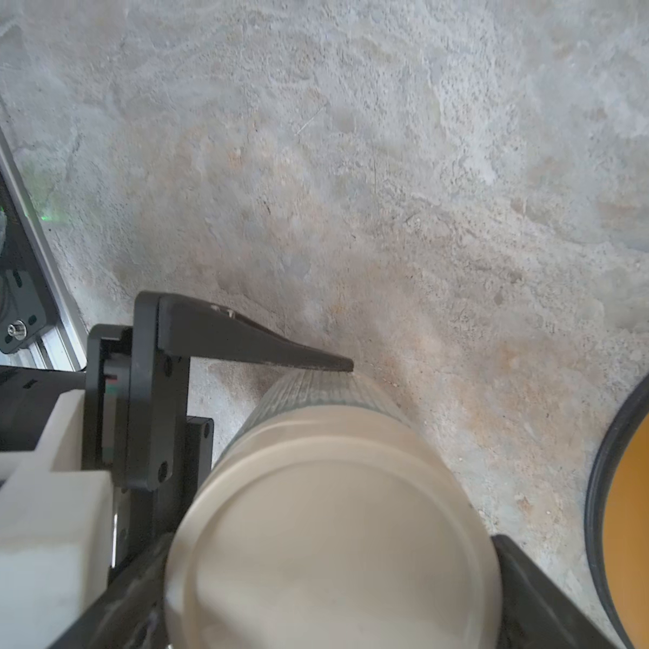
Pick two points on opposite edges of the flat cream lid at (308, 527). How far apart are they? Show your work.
True size: about 7.1 cm
Edge pixels: (180, 527), (482, 527)
Apparent size = 482 - 180 = 302 px
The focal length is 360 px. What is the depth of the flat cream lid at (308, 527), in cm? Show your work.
Distance from the camera = focal length * true size / apparent size = 360 * 7.1 / 302 = 8.5 cm
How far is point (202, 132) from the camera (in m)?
0.255
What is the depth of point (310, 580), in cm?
8.8
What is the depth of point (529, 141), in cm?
19.5
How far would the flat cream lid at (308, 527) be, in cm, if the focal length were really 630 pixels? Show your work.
Distance from the camera = focal length * true size / apparent size = 630 * 7.1 / 302 = 14.8 cm
